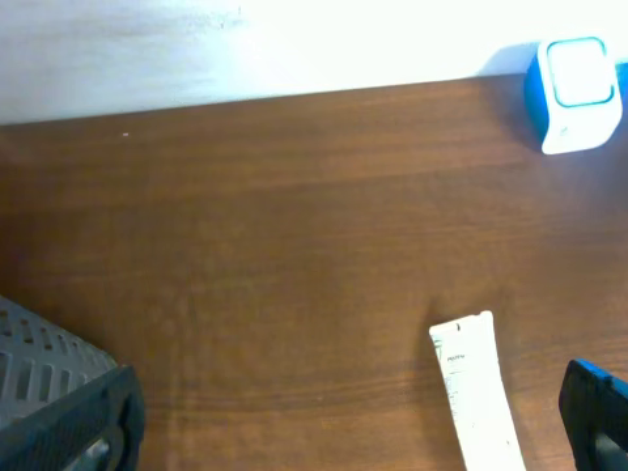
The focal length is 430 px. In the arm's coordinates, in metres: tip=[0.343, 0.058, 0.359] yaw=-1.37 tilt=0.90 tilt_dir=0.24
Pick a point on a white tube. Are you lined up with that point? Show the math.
White tube: at (462, 338)
Where the gripper would land if it went straight down: (371, 425)
Gap right in the image ~ 0.097 m
Gap up in the image ~ 0.083 m
Image right, in the arm's axes = (cos(yaw), sin(yaw)) = (cos(-1.37), sin(-1.37)) = (0.199, -0.980)
Image up, in the arm's axes = (-sin(yaw), cos(yaw)) = (0.980, 0.199)
Move = gap right * image right + gap up * image up = 0.097 * (0.199, -0.980) + 0.083 * (0.980, 0.199) = (0.101, -0.079) m
Target = tip + move = (0.343, 0.058) + (0.101, -0.079) = (0.444, -0.021) m
Length of the move = sqrt(0.101**2 + (-0.079)**2) = 0.128 m
Lined up (within 0.02 m)? 0.128 >= 0.02, so no
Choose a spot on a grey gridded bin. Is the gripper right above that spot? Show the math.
Grey gridded bin: at (15, 361)
Where the gripper would land if it went straight down: (371, 425)
Gap right in the image ~ -0.234 m
Gap up in the image ~ 0.032 m
Image right, in the arm's axes = (cos(yaw), sin(yaw)) = (cos(-1.37), sin(-1.37)) = (0.199, -0.980)
Image up, in the arm's axes = (-sin(yaw), cos(yaw)) = (0.980, 0.199)
Move = gap right * image right + gap up * image up = -0.234 * (0.199, -0.980) + 0.032 * (0.980, 0.199) = (-0.015, 0.236) m
Target = tip + move = (0.343, 0.058) + (-0.015, 0.236) = (0.328, 0.294) m
Length of the move = sqrt((-0.015)**2 + 0.236**2) = 0.236 m
Lined up (within 0.02 m)? 0.236 >= 0.02, so no
